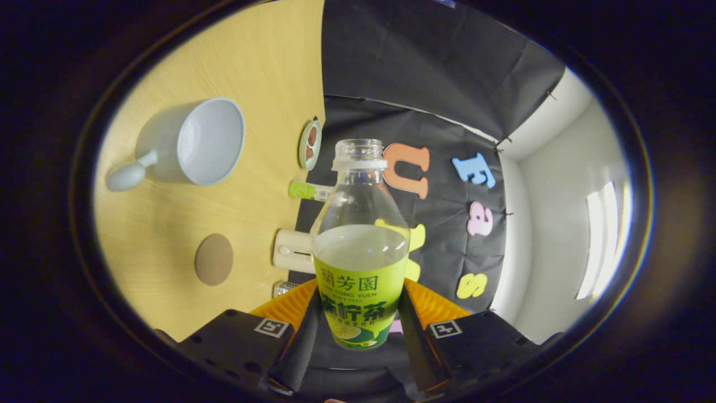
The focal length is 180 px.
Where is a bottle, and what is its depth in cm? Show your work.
Location: (359, 230)
Endpoints: (311, 244), (408, 244)
Span in the image = 408 - 311 = 97 px
Actual span ≈ 5.6 cm
Distance from the camera = focal length * actual span / span in the image = 180 * 5.6 / 97 = 10.4 cm
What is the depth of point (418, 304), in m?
0.095
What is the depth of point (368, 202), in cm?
10.1
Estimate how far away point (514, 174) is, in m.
1.170
